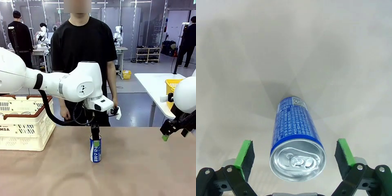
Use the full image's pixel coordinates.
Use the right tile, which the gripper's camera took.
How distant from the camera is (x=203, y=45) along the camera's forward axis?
0.682 feet

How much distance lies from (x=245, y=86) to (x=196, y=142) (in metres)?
0.175

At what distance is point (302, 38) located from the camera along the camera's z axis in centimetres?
21.7

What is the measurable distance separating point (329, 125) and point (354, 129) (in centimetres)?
5.4

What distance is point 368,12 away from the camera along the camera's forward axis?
8.22 inches

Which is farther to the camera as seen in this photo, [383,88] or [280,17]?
[383,88]

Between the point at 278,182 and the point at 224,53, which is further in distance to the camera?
the point at 278,182

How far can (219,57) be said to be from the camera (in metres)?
0.216

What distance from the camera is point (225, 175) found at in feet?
0.270

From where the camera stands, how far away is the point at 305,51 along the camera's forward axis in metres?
0.223

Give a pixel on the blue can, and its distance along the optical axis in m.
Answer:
[294, 127], 0.138 m

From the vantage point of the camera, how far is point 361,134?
272mm

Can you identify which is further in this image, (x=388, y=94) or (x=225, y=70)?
(x=388, y=94)

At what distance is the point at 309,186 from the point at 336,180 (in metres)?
0.065

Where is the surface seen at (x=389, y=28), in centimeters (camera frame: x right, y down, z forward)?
(18.4, -13.1, 21.7)

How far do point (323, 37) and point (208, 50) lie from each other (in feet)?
0.621

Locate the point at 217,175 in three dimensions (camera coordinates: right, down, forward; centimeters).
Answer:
(-5.2, 5.4, 8.3)

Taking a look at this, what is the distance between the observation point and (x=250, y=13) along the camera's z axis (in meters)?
0.201
